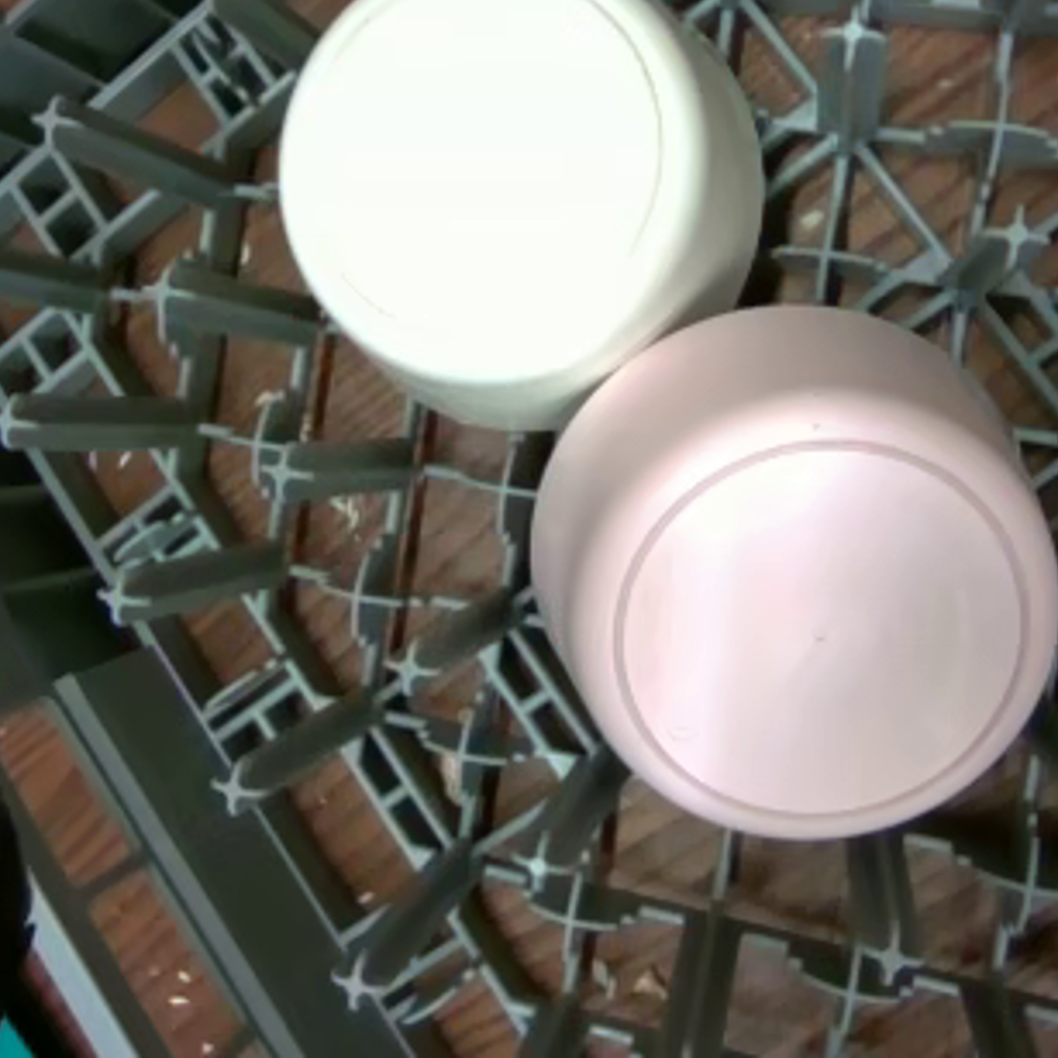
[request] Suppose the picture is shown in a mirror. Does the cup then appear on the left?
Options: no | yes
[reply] yes
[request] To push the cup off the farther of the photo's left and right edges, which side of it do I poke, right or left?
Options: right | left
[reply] right
